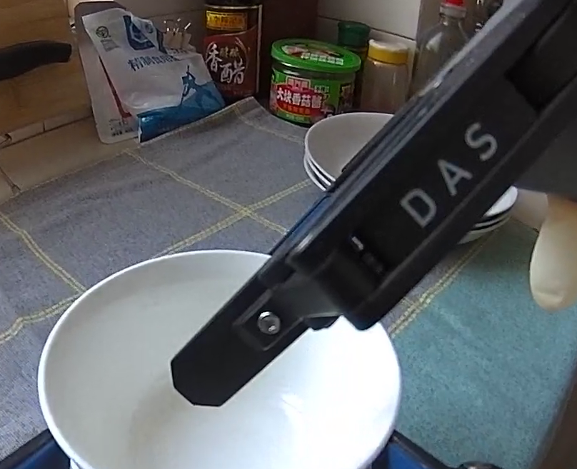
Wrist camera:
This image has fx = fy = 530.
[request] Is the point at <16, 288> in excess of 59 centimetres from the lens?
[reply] No
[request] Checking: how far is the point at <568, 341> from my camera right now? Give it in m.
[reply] 0.330 metres
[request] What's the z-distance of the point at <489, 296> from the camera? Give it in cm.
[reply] 36.5 centimetres
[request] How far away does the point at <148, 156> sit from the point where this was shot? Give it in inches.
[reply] 19.7 inches
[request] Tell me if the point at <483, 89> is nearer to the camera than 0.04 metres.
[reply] No
